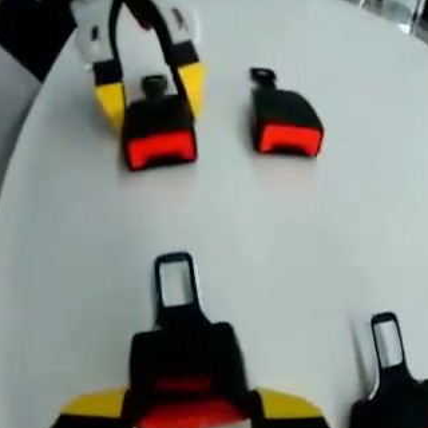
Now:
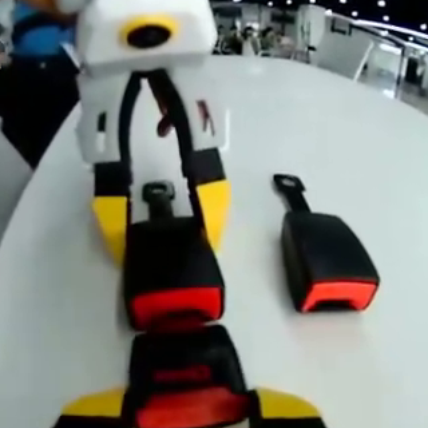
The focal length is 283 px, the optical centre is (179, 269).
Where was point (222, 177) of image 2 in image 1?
[197, 60]
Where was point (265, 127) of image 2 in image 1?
[251, 36]
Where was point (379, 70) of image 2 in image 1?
[394, 4]
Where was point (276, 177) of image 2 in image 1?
[253, 69]
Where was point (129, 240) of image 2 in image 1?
[126, 113]
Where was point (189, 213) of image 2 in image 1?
[174, 90]
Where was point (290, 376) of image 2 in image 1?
[251, 197]
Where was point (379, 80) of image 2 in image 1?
[394, 14]
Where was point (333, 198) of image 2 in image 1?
[304, 86]
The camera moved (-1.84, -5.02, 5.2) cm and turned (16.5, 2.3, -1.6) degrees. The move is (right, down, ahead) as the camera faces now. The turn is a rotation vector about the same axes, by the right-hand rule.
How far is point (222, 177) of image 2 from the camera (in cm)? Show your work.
In image 1: (197, 60)
Lens distortion: too large to triangulate
Depth by eye ≈ 17.0 cm
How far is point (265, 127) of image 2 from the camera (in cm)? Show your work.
In image 1: (251, 36)
Lens distortion: too large to triangulate
Depth by eye ≈ 36.4 cm
